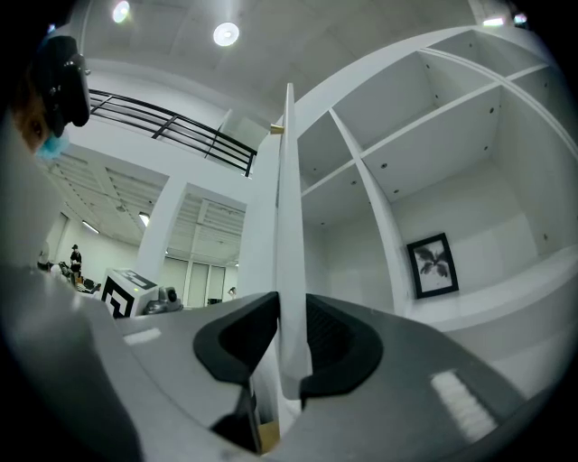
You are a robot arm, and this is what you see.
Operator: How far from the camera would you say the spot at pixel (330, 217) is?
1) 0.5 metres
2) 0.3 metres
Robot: 1
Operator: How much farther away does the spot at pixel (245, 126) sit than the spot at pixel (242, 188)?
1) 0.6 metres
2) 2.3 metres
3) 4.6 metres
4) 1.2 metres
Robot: 4
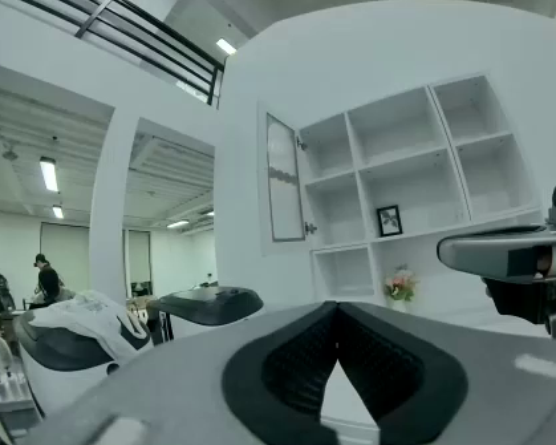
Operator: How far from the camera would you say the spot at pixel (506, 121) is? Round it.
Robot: 0.4 metres
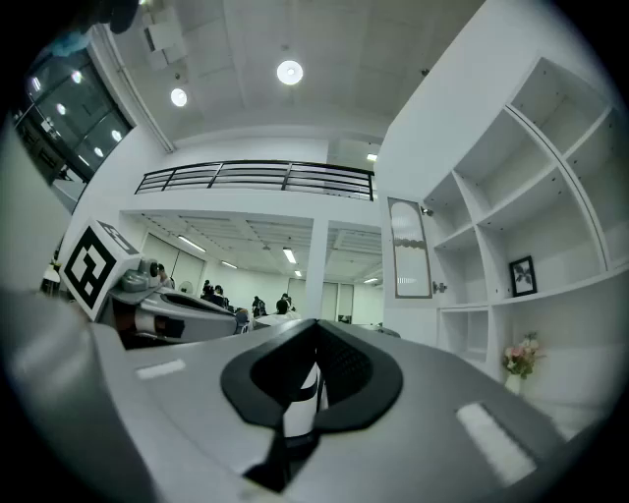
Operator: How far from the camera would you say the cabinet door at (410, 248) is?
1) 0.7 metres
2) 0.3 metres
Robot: 1
